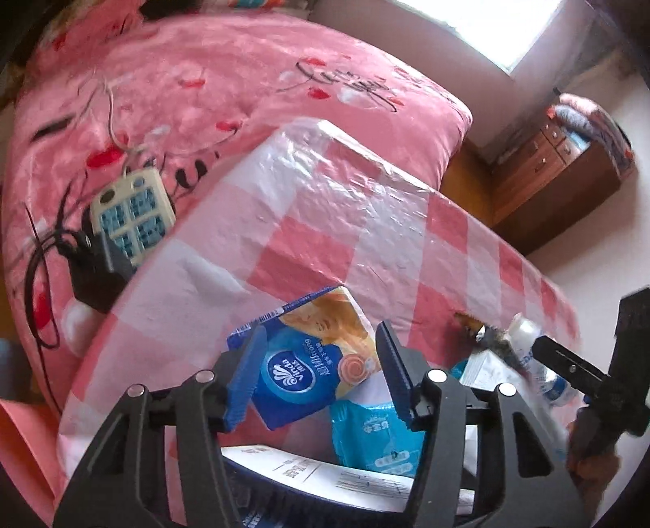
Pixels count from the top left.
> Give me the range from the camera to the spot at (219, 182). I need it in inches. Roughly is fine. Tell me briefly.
I'd estimate 6 in.
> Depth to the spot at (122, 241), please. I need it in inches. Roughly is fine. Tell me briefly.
7 in.
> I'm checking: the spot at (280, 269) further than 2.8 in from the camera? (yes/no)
Yes
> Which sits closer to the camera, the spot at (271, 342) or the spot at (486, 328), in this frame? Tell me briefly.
The spot at (271, 342) is nearer.
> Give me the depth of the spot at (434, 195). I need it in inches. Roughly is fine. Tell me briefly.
I'd say 9 in.
